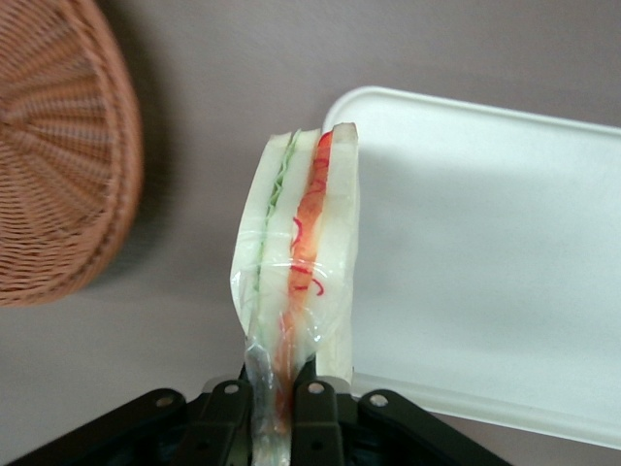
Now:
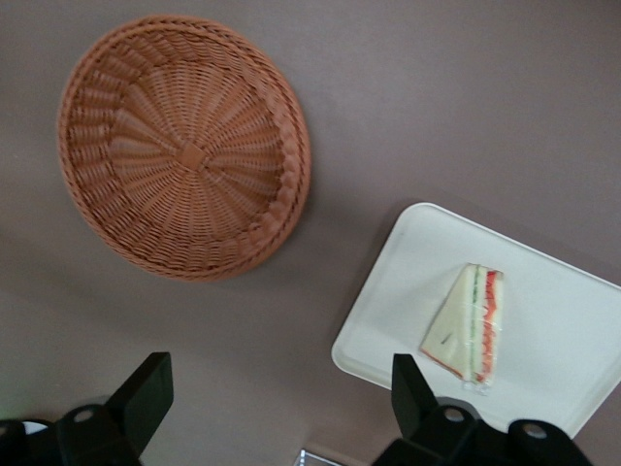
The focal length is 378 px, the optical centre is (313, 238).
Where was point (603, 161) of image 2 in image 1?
out of view
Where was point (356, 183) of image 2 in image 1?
[241, 89]
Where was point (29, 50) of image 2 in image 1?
out of view
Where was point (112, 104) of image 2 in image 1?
out of view
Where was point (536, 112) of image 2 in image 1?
out of view
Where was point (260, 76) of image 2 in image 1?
out of view
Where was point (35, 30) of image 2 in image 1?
out of view
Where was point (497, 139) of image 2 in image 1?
out of view
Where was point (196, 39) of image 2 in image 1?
out of view
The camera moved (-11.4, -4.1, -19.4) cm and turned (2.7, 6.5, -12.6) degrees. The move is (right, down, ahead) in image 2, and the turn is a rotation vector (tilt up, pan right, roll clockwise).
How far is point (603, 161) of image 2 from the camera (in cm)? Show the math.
Match in image 1: out of view, so can't triangulate
Estimated depth ≈ 44.1 cm
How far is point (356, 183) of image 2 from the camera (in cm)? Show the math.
Match in image 1: (241, 89)
Lens distortion: small
With the camera's turn undone = (241, 89) rotated by (-2.7, -6.5, 12.6) degrees = (230, 89)
Parallax in x = 230 - 356 = -126 px
Pixels from centre = 230 - 313 = -83 px
Depth = (focal length * move right - pixels from centre * move ahead) / parallax = (378 * (-11.4) - (-83) * (-19.4)) / (-126) = (-4309.2 - 1610.2) / (-126) = -5919.4 / (-126) = 47.0 cm
